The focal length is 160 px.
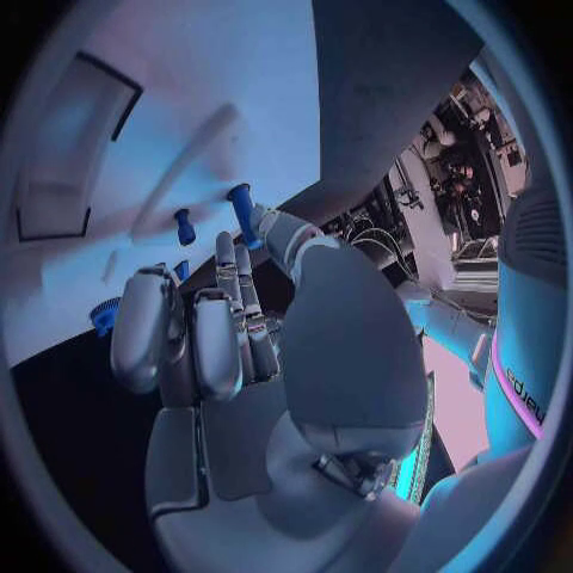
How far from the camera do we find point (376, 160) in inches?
8.59

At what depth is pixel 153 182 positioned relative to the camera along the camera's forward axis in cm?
6.7

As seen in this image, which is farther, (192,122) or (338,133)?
(338,133)

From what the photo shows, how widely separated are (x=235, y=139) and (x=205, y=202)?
4.9 centimetres

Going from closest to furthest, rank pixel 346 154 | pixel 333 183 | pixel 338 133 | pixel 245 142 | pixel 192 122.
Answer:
pixel 192 122 < pixel 245 142 < pixel 338 133 < pixel 346 154 < pixel 333 183

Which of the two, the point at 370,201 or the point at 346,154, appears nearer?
the point at 346,154

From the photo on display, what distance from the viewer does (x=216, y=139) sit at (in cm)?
7.2

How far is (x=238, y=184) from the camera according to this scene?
0.12m

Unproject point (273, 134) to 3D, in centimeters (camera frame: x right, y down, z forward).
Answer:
(-0.6, -8.6, 9.4)

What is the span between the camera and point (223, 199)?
0.410ft

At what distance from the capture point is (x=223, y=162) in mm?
91

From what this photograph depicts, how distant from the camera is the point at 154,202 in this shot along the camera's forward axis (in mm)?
79

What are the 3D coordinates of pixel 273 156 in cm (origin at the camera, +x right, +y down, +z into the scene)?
(-0.7, -8.6, 11.7)

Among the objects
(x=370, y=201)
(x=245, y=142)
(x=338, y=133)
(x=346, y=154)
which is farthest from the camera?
(x=370, y=201)

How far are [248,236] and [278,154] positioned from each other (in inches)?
2.46

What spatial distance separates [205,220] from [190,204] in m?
0.03

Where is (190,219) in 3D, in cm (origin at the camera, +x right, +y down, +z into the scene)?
(-7.8, -4.5, 11.8)

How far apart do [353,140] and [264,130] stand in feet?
0.39

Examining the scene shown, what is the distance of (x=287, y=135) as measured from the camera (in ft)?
0.33

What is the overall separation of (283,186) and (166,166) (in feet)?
0.43

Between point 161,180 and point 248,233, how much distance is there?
69mm

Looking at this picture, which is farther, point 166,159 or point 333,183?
point 333,183

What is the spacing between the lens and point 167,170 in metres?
0.07
